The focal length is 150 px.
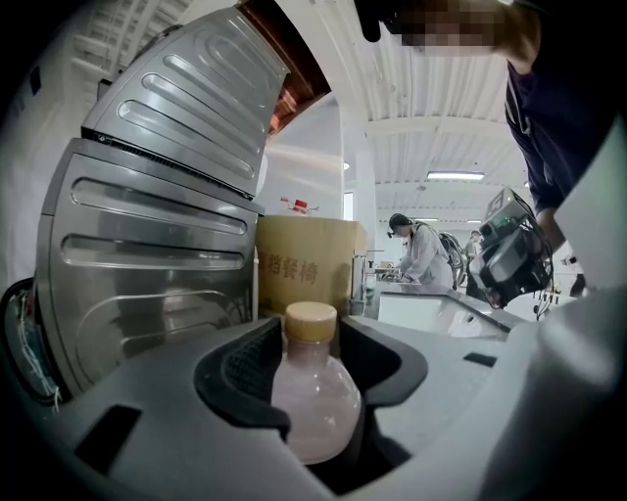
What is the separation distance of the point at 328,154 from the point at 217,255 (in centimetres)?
134.0

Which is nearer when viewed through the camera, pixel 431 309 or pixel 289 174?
pixel 431 309

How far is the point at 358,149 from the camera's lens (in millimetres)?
1949

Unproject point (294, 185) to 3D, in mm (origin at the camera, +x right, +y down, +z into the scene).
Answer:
(-190, -624, 1375)

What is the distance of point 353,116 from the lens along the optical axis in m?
1.377

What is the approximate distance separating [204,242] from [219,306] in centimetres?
17.1

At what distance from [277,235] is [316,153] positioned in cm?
110.3

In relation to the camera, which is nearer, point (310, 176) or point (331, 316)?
point (331, 316)

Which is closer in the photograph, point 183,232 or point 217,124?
point 183,232

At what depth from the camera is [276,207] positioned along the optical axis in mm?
1440

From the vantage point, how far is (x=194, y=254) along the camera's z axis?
0.278m

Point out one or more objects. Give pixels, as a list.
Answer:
- white coat (419,255)

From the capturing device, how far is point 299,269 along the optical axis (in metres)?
0.604

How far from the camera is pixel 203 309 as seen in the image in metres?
0.291

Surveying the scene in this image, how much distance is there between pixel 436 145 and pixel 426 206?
3055 mm

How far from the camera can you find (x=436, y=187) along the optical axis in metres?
2.901

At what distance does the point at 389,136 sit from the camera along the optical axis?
1834mm

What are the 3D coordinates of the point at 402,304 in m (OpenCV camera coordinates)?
(0.391, 0.249, 0.576)
